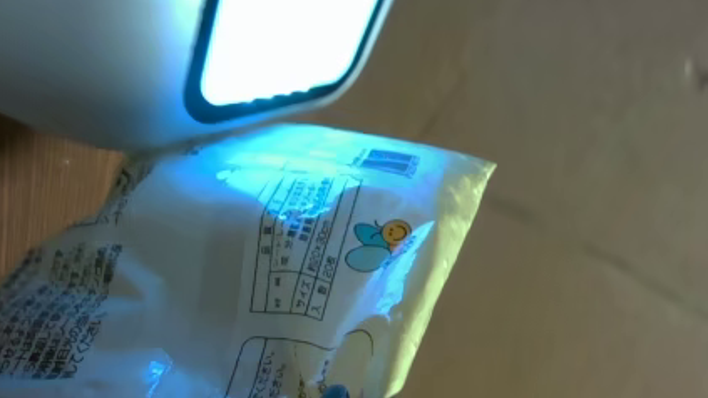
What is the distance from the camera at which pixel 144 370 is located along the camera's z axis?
0.11m

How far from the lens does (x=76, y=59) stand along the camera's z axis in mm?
131

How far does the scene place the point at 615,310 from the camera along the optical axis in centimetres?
30.4

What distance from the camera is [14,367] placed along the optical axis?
0.355 ft

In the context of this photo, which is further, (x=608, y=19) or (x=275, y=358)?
(x=608, y=19)

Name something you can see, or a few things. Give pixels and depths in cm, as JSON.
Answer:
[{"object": "scanner", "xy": [163, 20], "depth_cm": 12.8}, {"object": "packet", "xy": [246, 305], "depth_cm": 11.4}]

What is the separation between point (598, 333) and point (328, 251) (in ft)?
0.84

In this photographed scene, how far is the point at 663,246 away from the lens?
0.928 ft

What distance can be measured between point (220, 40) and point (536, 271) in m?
0.23

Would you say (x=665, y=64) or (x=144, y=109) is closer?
(x=144, y=109)

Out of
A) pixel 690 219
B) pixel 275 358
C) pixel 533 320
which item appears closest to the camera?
pixel 275 358

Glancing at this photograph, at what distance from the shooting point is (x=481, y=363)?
340 mm

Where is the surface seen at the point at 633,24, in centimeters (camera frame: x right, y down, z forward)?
(12.7, -7.9, 24.7)

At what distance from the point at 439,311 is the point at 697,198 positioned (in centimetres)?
15.2

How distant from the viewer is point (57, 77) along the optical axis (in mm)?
135

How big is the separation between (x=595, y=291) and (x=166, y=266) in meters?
0.26

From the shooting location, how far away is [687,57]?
0.25m

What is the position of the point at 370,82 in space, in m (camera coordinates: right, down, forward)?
(0.009, -0.060, 0.286)
